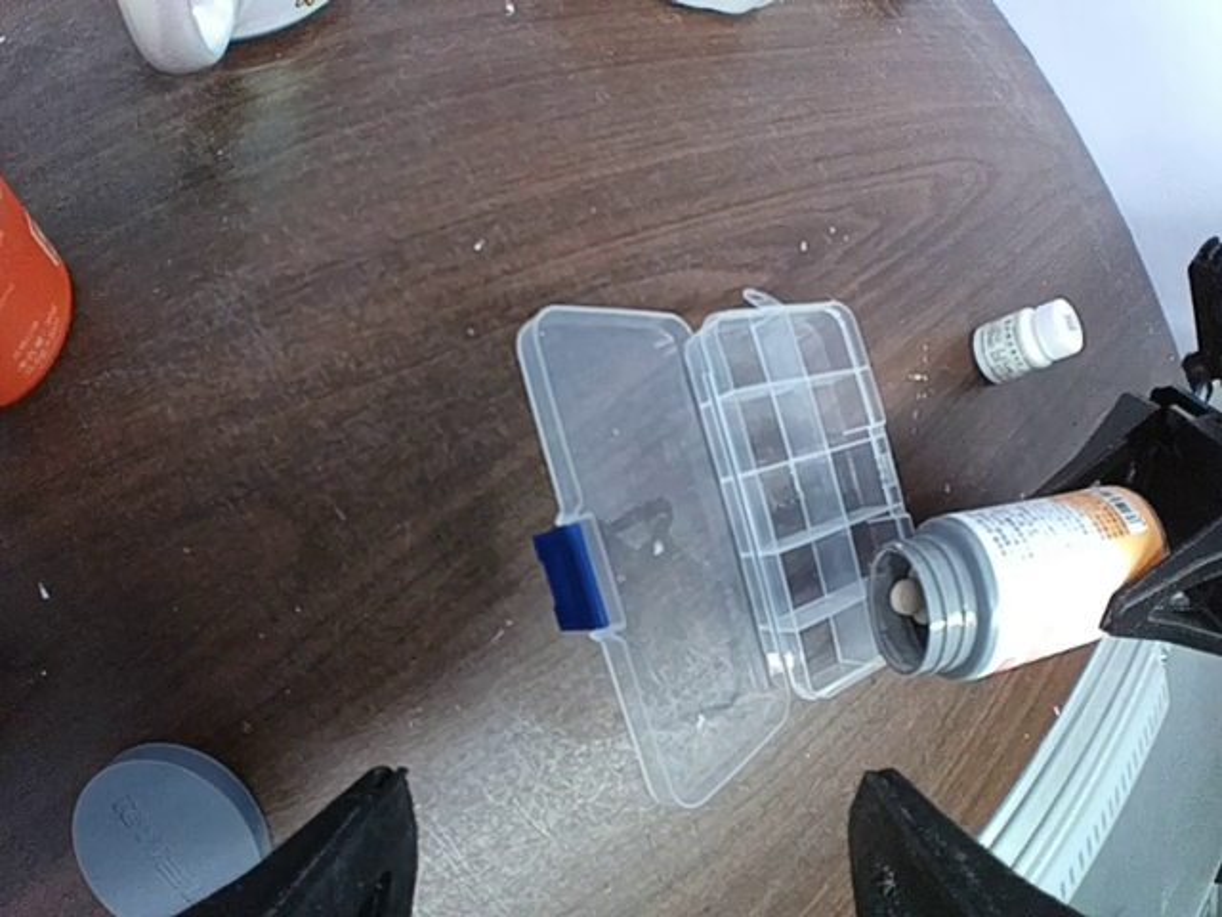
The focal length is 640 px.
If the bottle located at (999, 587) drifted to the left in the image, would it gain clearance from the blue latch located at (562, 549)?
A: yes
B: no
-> B
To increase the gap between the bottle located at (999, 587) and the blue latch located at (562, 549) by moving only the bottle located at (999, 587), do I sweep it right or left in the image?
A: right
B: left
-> A
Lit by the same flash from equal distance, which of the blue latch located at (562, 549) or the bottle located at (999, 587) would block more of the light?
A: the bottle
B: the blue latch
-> A
